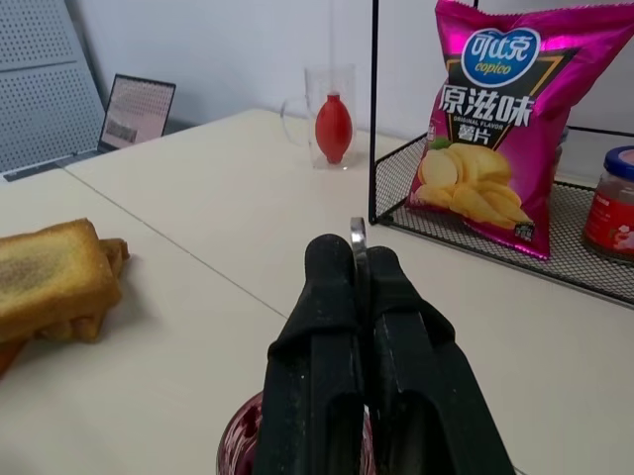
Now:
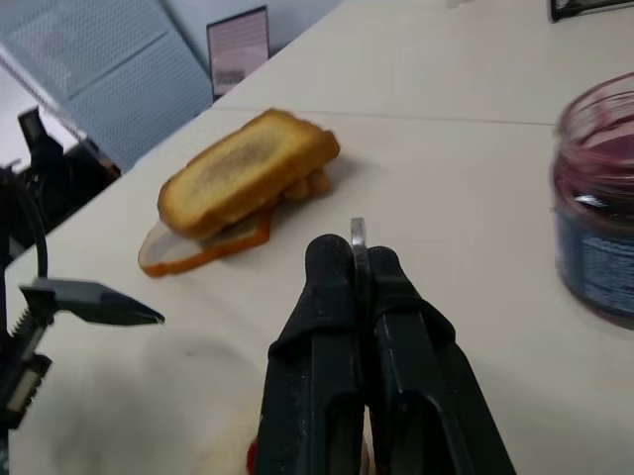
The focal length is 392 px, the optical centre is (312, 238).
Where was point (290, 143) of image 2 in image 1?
[68, 277]
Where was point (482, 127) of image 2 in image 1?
[268, 317]
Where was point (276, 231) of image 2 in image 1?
[13, 372]
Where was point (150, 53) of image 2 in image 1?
[46, 74]
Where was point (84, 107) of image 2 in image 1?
out of view
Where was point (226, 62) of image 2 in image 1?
[122, 117]
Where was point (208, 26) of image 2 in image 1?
[117, 75]
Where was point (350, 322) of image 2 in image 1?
on the gripper
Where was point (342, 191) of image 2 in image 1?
[109, 343]
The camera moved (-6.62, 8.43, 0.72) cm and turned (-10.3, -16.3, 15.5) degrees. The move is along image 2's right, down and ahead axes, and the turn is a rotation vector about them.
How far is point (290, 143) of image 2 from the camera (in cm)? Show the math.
In image 1: (68, 277)
Lens distortion: small
Corrected for the turn = (68, 277) rotated by (10.3, 16.3, -15.5) degrees = (211, 248)
Disparity in y = 248 - 143 = 105 px
Pixels from centre = 248 - 238 = 10 px
Depth = (focal length * move down - pixels from centre * move ahead) / disparity = (392 * 8.43 - 10 * 0.72) / 105 = (3304.56 - 7.2) / 105 = 3297.36 / 105 = 31.4 cm
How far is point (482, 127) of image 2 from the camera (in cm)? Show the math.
In image 1: (268, 317)
Lens distortion: small
Corrected for the turn = (268, 317) rotated by (10.3, 16.3, -15.5) degrees = (392, 240)
Disparity in y = 240 - 127 = 113 px
Pixels from centre = 240 - 238 = 2 px
Depth = (focal length * move down - pixels from centre * move ahead) / disparity = (392 * 8.43 - 2 * 0.72) / 113 = (3304.56 - 1.44) / 113 = 3303.12 / 113 = 29.2 cm
